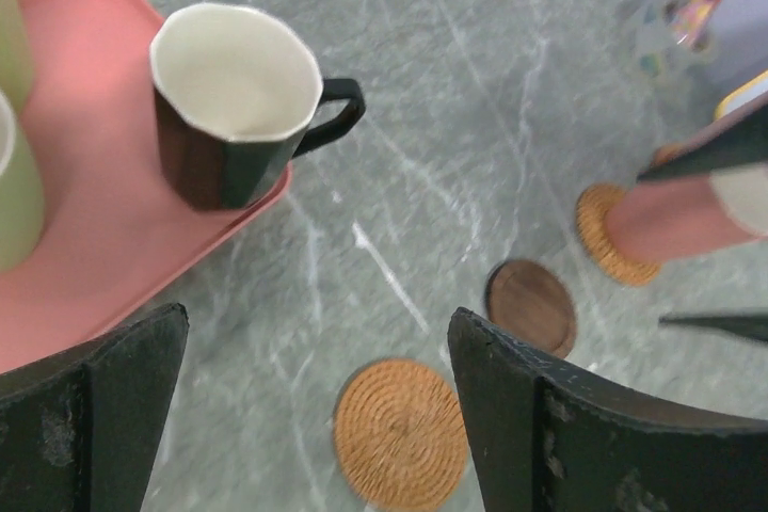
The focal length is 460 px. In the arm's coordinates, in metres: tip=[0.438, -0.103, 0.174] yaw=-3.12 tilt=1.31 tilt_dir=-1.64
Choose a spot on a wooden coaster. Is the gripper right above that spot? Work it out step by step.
Wooden coaster: pixel (399, 421)
Going straight down, the gripper lands at: (243, 382)
Gap right in the image ≈ 0.105 m
Gap up in the image ≈ -0.020 m
Image right, in the arm's axes = (cos(yaw), sin(yaw)) = (cos(-3.12), sin(-3.12)) = (-1.000, -0.022)
Image up, in the arm's axes = (-sin(yaw), cos(yaw)) = (0.022, -1.000)
Move = gap right × image right + gap up × image up = 0.105 × (-1.000, -0.022) + (-0.020) × (0.022, -1.000) = (-0.105, 0.018) m
New position = tip + move = (0.438, -0.103) + (-0.105, 0.018) = (0.333, -0.085) m
Length of the move = √((-0.105)² + 0.018²) = 0.107 m
Lined up (within 0.02 m)? 0.107 ≥ 0.02, so no
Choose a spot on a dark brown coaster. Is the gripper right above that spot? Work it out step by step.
Dark brown coaster: pixel (531, 309)
Going straight down, the gripper lands at: (243, 382)
Gap right in the image ≈ 0.229 m
Gap up in the image ≈ 0.071 m
Image right, in the arm's axes = (cos(yaw), sin(yaw)) = (cos(-3.12), sin(-3.12)) = (-1.000, -0.022)
Image up, in the arm's axes = (-sin(yaw), cos(yaw)) = (0.022, -1.000)
Move = gap right × image right + gap up × image up = 0.229 × (-1.000, -0.022) + 0.071 × (0.022, -1.000) = (-0.227, -0.076) m
New position = tip + move = (0.438, -0.103) + (-0.227, -0.076) = (0.211, -0.179) m
Length of the move = √((-0.227)² + (-0.076)²) = 0.239 m
Lined up (within 0.02 m)? 0.239 ≥ 0.02, so no
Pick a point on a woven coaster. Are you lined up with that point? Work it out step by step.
Woven coaster: pixel (632, 272)
Going straight down, the gripper lands at: (243, 382)
Gap right in the image ≈ 0.357 m
Gap up in the image ≈ 0.121 m
Image right, in the arm's axes = (cos(yaw), sin(yaw)) = (cos(-3.12), sin(-3.12)) = (-1.000, -0.022)
Image up, in the arm's axes = (-sin(yaw), cos(yaw)) = (0.022, -1.000)
Move = gap right × image right + gap up × image up = 0.357 × (-1.000, -0.022) + 0.121 × (0.022, -1.000) = (-0.354, -0.129) m
New position = tip + move = (0.438, -0.103) + (-0.354, -0.129) = (0.084, -0.232) m
Length of the move = √((-0.354)² + (-0.129)²) = 0.377 m
Lined up (within 0.02 m)? 0.377 ≥ 0.02, so no
